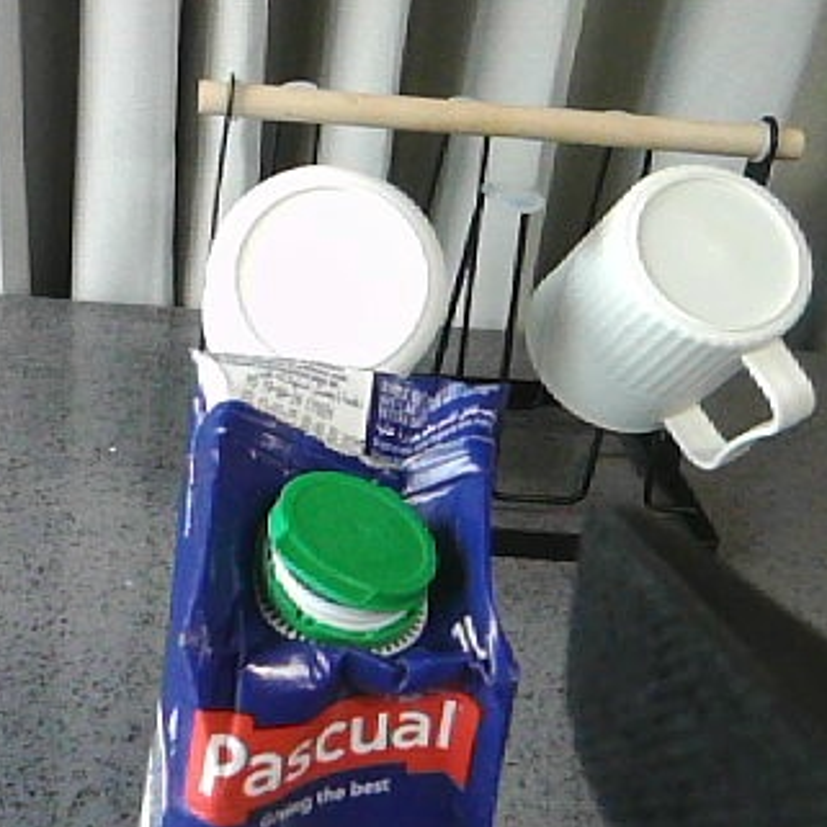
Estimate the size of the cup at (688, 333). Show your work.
Physical span ≈ 10.9 cm
Edges: (598, 424), (797, 225)
Span in the image = √((797 − 598)² + (424 − 225)²) = 281 px
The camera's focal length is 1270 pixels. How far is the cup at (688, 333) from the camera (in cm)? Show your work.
Depth = focal length × physical span ÷ span in the image = 1270 × 10.9 ÷ 281 = 49.3 cm
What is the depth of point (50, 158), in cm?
68.8
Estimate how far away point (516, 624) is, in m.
0.49
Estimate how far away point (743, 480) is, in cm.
60.9
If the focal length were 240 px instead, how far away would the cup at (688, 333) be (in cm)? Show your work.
Depth = focal length × physical span ÷ span in the image = 240 × 10.9 ÷ 281 = 9.3 cm
